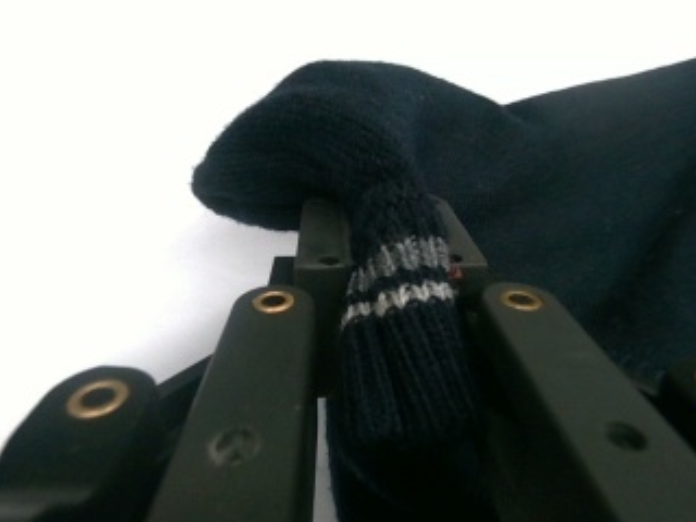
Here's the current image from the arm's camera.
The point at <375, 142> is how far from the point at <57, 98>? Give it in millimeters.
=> Somewhere around 181 mm.
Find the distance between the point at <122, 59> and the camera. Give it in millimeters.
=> Estimated at 226 mm.
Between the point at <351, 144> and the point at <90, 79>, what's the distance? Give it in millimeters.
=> Close to 176 mm.
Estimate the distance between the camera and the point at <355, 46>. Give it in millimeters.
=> That's 242 mm.
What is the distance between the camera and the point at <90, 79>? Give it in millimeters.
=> 218 mm or so.
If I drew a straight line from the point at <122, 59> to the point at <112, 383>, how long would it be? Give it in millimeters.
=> It's about 214 mm.
